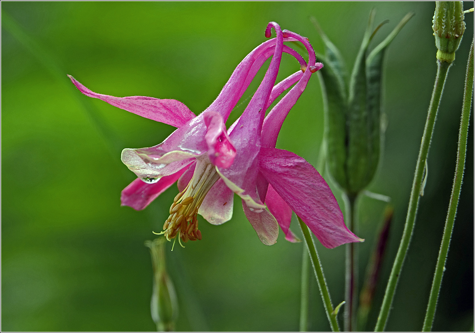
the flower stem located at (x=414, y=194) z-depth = 10cm
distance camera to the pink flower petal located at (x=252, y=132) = 9cm
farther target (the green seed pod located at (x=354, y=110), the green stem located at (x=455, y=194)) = the green seed pod
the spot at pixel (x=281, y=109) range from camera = 10cm
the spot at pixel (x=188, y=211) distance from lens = 10cm
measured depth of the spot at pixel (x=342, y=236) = 9cm
